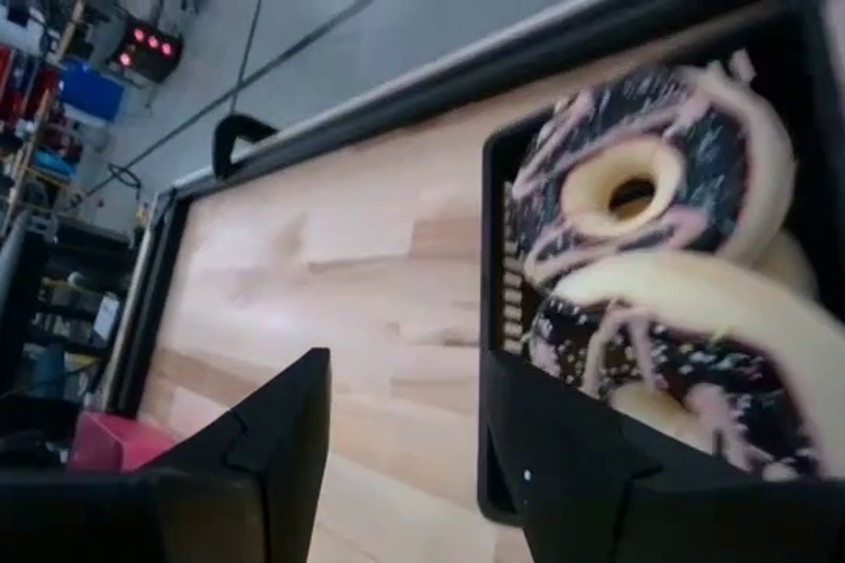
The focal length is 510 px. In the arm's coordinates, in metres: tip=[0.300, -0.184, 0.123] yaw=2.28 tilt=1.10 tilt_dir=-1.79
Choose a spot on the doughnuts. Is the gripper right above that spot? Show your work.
Doughnuts: at (643, 172)
Where the gripper would land: (671, 433)
Error right in the picture ~ 0.034 m (measured parallel to the ground, though from here the point appears left of the landing spot)
Error up in the picture ~ 0.069 m
Picture right, in the arm's axes = (cos(yaw), sin(yaw)) = (cos(2.28), sin(2.28)) = (-0.651, 0.759)
Picture up, in the arm's axes = (-sin(yaw), cos(yaw)) = (-0.759, -0.651)
Move = error right * picture right + error up * picture up = 0.034 * (-0.651, 0.759) + 0.069 * (-0.759, -0.651) = (-0.075, -0.019) m
Target = tip + move = (0.300, -0.184) + (-0.075, -0.019) = (0.225, -0.203) m
Distance to move = sqrt((-0.075)**2 + (-0.019)**2) = 0.077 m
Lined up (within 0.02 m)? 0.077 >= 0.02, so no
